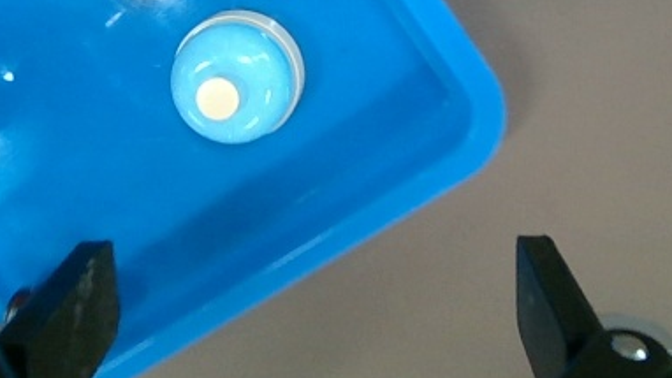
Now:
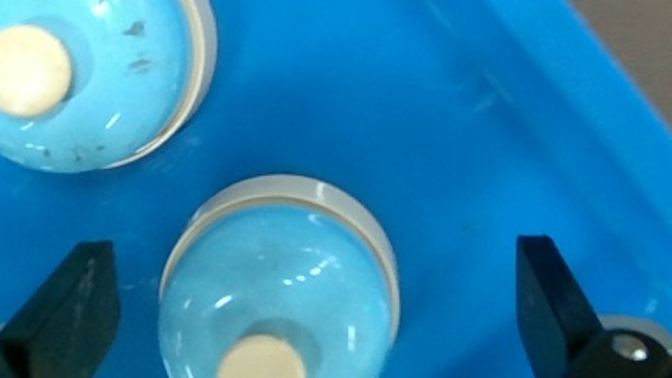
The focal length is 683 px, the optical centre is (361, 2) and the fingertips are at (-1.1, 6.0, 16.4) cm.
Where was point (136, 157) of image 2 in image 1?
out of view
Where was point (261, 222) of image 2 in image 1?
[229, 30]
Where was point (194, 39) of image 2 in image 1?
out of view
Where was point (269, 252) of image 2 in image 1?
[230, 43]
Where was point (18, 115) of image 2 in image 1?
out of view
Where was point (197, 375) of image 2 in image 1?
[188, 96]
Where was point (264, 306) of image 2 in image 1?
[224, 68]
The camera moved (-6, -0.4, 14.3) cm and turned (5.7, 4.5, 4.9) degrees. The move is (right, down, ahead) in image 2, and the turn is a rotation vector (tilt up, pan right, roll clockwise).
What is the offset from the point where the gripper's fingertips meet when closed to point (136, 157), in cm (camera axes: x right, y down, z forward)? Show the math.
Same point in image 1: out of view, so can't triangulate
Depth by eye ≈ 17.5 cm
Right of the camera = (x − centre x) × depth ÷ focal length = (136 − 361) × 17.5 ÷ 683 = -5.8 cm
Down from the camera = (y − centre y) × depth ÷ focal length = (157 − 2) × 17.5 ÷ 683 = 4.0 cm
From the fingertips = (right, down, depth) − fingertips = (-5.8, 4.0, 17.5) − (-1.1, 6.0, 16.4) = (-4.7, -2.0, 1.1) cm
Would the fingertips close on that exact spot? no
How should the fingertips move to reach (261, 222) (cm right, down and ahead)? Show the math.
Same point in image 1: (229, 30)
Lens distortion: small
With the camera's turn undone = (229, 30) rotated by (-5.7, -4.5, -4.9) degrees = (177, 114)
Parallax in y = 114 − 222 = -108 px
Pixels from centre = 114 − 2 = 112 px
Depth = (focal length × move down − pixels from centre × move ahead) ÷ parallax = (683 × (-0.4) − 112 × 14.3) ÷ (-108) = (-273.2 − 1601.6) ÷ (-108) = -1874.8 ÷ (-108) = 17.4 cm
Right of the camera = (x − centre x) × depth ÷ focal length = (261 − 361) × 17.4 ÷ 683 = -2.5 cm
Down from the camera = (y − centre y) × depth ÷ focal length = (222 − 2) × 17.4 ÷ 683 = 5.6 cm
From the fingertips = (right, down, depth) − fingertips = (-2.5, 5.6, 17.4) − (-1.1, 6.0, 16.4) = (-1.4, -0.4, 1.0) cm
Would the fingertips close on that exact spot? maybe
